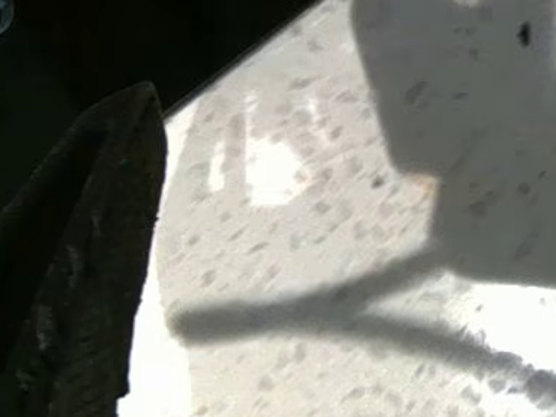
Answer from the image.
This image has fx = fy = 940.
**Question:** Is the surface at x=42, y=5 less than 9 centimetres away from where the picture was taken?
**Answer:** no

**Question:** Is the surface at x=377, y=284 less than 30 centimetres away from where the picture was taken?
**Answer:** yes

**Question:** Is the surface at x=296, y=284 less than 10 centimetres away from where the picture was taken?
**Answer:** no

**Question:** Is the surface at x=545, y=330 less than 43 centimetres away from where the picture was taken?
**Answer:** yes

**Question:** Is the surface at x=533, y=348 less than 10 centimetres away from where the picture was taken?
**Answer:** no

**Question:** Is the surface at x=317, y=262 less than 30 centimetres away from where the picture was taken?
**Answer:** yes

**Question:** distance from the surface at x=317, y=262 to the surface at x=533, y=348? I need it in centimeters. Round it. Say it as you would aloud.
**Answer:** five centimetres

